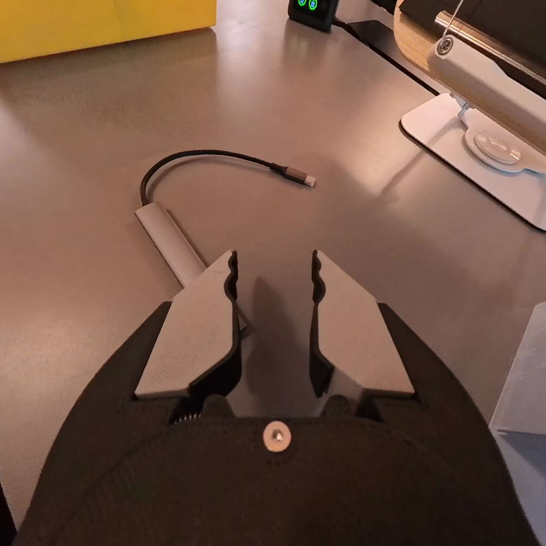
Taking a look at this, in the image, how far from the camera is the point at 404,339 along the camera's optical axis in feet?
0.251

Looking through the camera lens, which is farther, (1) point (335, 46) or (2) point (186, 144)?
(1) point (335, 46)

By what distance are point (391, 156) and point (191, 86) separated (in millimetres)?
244

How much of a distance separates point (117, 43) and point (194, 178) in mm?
229

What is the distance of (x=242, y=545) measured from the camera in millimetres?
37

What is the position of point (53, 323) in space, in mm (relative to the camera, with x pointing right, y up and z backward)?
(-134, -31, -146)

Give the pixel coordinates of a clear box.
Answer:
(530, 389)

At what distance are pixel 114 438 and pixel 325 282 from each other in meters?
0.084

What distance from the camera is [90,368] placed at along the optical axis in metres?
0.139

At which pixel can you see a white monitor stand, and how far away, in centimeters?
[481,163], 29.3 centimeters

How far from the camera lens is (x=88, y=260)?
16.7 centimetres

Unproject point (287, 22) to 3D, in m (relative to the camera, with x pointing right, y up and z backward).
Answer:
(0.025, 0.412, -0.390)

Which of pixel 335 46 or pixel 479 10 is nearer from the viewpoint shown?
pixel 479 10

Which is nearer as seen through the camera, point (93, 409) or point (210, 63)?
point (93, 409)

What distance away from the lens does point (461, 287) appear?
20.8 centimetres

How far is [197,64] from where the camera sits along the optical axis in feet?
0.965

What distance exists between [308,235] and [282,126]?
0.483 ft

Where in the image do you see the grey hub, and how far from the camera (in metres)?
(174,242), 0.174 metres

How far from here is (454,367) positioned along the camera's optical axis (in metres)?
0.174

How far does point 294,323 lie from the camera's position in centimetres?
17.0
